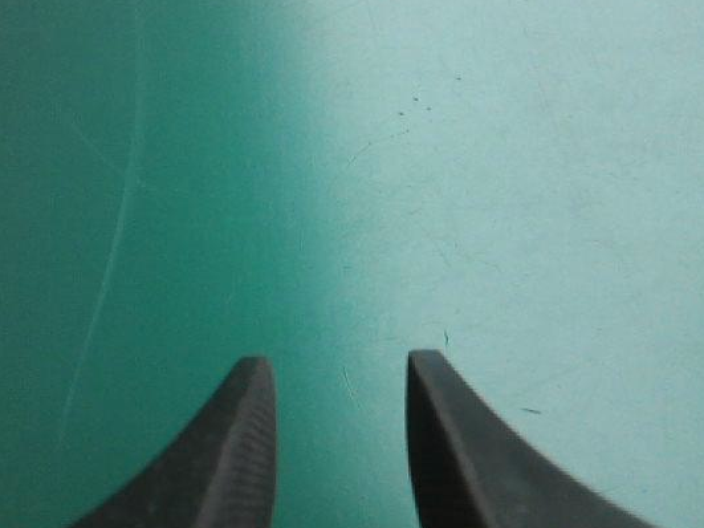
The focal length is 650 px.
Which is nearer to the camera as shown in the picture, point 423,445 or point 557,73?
point 423,445

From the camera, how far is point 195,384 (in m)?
0.327

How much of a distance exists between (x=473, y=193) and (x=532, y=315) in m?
0.074

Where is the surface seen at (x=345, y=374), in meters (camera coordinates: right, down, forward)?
(-0.003, 0.054, 0.326)

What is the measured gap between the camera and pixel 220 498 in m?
0.076

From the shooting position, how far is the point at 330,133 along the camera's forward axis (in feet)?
1.250

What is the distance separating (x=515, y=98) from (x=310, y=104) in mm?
120

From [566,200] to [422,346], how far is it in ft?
0.373

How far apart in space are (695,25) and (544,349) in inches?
8.93

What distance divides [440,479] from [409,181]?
0.937 feet

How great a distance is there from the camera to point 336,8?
0.417 m

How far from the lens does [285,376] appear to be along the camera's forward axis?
32.7cm

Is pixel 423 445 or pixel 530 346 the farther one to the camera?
pixel 530 346

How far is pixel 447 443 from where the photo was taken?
0.284ft

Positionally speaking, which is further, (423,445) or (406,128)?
(406,128)

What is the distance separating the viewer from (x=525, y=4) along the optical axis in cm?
41.0

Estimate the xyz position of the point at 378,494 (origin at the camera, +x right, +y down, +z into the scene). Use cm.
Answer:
(1.2, 10.4, 30.4)

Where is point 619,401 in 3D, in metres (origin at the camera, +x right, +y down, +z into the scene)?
(0.124, 0.063, 0.315)

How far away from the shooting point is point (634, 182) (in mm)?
358

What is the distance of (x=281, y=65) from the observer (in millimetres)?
401

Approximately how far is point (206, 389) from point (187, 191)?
11.4 centimetres
